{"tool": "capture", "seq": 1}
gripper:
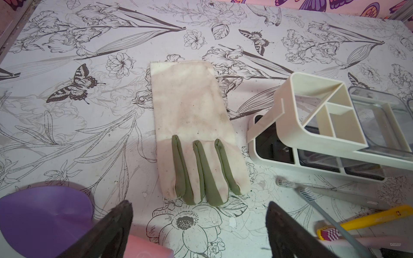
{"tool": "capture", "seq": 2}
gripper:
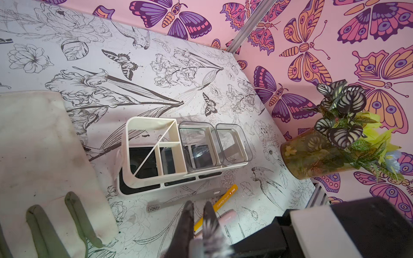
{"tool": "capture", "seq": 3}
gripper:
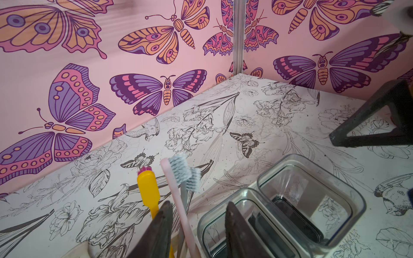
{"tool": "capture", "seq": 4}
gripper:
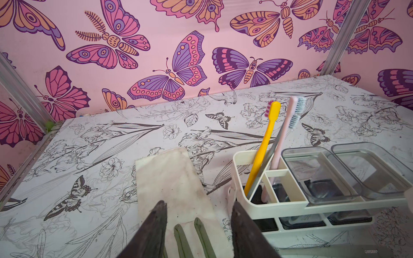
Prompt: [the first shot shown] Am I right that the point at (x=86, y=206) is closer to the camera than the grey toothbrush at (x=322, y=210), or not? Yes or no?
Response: Yes.

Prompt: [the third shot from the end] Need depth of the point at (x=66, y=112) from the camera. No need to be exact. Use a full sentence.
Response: The point at (x=66, y=112) lies at roughly 24 cm from the camera.

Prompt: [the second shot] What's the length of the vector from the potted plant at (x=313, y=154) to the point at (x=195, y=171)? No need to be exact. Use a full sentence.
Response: The estimated distance from the point at (x=195, y=171) to the potted plant at (x=313, y=154) is 47 cm.

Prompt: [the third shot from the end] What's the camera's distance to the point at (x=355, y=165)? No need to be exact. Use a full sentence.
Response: The z-distance from the camera to the point at (x=355, y=165) is 45 cm.

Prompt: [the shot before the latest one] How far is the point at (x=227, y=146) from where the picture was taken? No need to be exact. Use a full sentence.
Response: Looking through the camera, the point at (x=227, y=146) is about 37 cm away.

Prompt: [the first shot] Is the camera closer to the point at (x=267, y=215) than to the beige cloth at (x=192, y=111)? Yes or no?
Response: Yes.

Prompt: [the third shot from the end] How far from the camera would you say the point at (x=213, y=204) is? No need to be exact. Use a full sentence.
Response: The photo places the point at (x=213, y=204) at a depth of 33 cm.

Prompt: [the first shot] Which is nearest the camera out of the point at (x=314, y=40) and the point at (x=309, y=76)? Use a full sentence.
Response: Comparing how far the point at (x=314, y=40) and the point at (x=309, y=76) are from the camera, the nearer is the point at (x=309, y=76).

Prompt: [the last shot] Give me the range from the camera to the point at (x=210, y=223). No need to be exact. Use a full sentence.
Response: The distance from the camera to the point at (x=210, y=223) is 25 cm.

